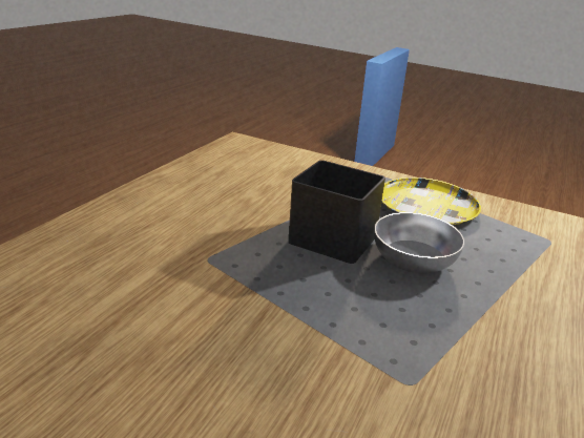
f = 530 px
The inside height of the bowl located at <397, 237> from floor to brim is 32 millimetres.
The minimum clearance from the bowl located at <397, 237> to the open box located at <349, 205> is 6 millimetres.
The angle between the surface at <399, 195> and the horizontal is 1°.
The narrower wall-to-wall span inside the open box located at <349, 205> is 81 millimetres.
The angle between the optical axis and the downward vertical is 62°.
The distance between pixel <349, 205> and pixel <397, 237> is 115 millimetres.
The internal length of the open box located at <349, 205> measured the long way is 90 millimetres.
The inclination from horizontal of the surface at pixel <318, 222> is 90°.
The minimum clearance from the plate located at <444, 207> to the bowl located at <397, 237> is 37 millimetres.
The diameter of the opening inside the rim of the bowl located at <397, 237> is 108 millimetres.
